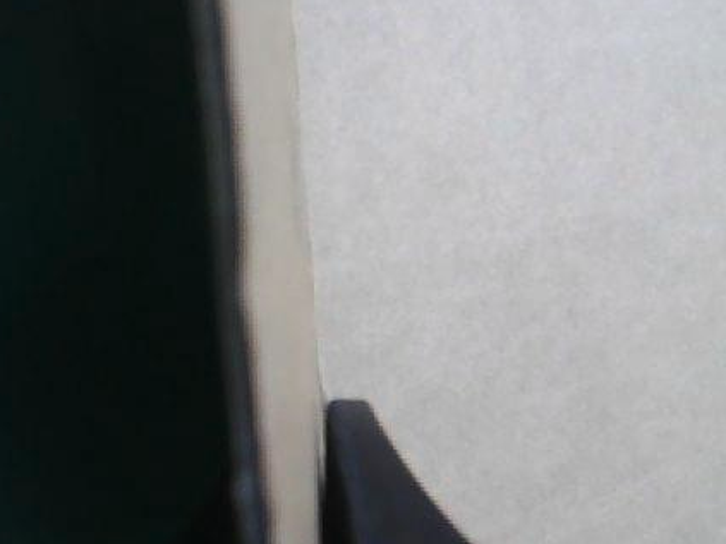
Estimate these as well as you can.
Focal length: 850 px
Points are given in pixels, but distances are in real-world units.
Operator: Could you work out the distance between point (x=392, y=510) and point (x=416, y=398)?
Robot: 87 mm.
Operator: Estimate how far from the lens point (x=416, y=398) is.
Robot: 175 mm.
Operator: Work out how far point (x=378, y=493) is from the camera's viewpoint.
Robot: 91 mm.
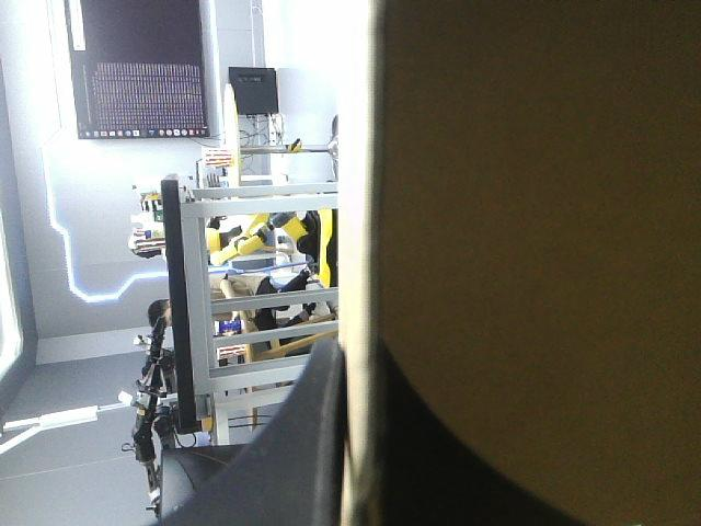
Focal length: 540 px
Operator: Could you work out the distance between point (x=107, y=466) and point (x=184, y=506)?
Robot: 4793 mm.
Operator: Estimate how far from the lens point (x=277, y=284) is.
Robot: 4708 mm.
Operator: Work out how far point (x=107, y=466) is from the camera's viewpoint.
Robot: 4161 mm.
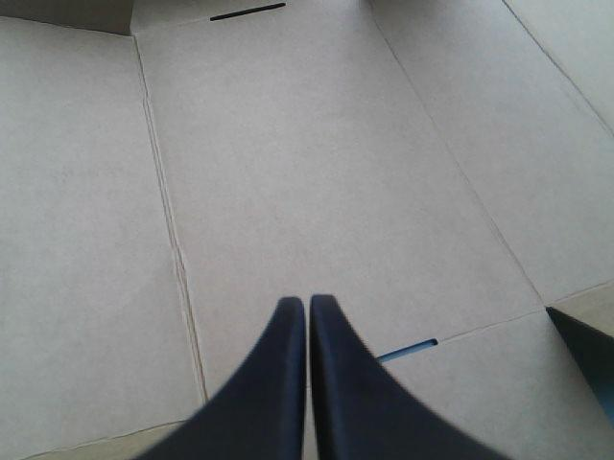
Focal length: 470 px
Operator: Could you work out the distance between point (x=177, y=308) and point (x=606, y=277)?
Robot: 239 mm.
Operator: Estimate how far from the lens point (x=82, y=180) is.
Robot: 293 mm.
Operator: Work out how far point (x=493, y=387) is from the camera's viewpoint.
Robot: 234 mm.
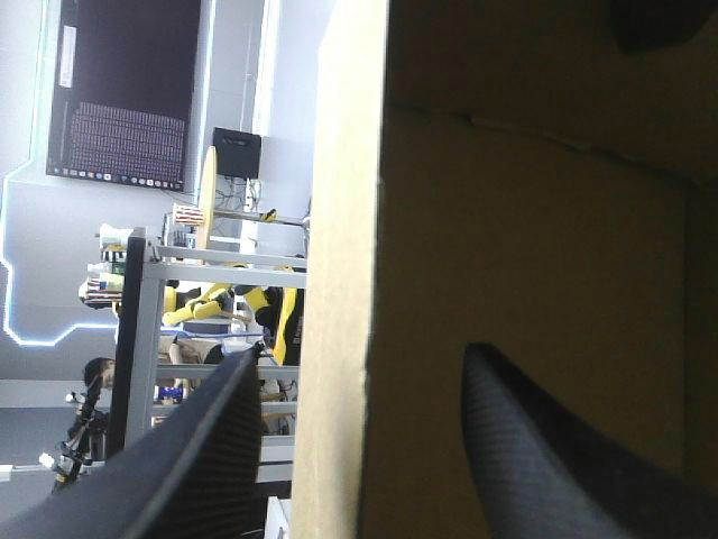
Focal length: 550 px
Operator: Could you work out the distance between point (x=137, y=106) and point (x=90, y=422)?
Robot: 4313 mm.
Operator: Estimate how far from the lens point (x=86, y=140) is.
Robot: 5650 mm.
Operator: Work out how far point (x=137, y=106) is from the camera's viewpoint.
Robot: 5755 mm.
